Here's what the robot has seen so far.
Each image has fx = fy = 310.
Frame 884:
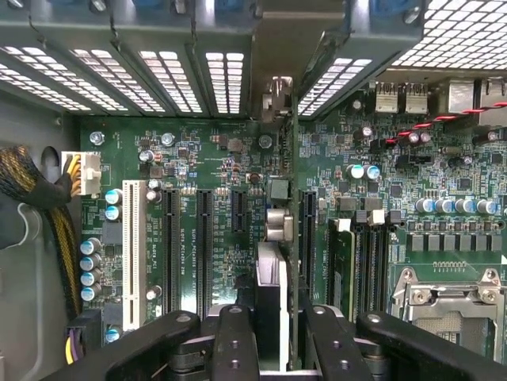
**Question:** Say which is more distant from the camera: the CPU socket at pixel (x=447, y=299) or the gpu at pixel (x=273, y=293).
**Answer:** the CPU socket

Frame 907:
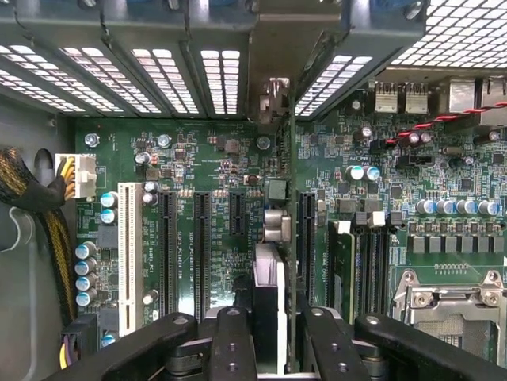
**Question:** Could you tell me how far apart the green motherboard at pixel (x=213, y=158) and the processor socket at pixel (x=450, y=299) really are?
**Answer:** 17.0 cm

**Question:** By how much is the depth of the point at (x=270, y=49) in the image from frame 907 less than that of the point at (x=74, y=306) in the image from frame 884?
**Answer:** 9.1 cm

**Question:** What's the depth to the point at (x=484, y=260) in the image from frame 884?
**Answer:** 19.9 cm

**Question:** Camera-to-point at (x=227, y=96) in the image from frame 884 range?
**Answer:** 14.2 cm

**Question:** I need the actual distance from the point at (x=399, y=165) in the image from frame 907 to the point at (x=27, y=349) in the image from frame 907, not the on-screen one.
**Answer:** 22.3 cm

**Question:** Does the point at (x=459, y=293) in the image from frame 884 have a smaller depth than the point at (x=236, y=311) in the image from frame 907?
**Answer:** no

